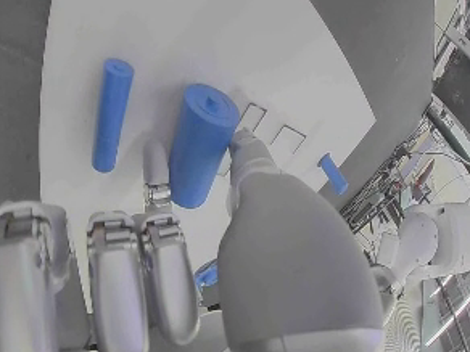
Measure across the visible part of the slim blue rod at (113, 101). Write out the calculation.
True size ≈ 5.3 cm
Edge pixels: (105, 173), (119, 59)
Size in pixels = √((119 − 105)² + (173 − 59)²) = 115 px
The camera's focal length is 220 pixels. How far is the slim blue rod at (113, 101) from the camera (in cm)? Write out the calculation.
Depth = focal length × true size / size in pixels = 220 × 5.3 / 115 = 10.1 cm
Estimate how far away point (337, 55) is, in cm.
15.9
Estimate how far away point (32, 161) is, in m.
0.109
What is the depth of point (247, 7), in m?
0.104
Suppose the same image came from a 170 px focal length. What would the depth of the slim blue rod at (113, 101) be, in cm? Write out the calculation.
Depth = focal length × true size / size in pixels = 170 × 5.3 / 115 = 7.8 cm
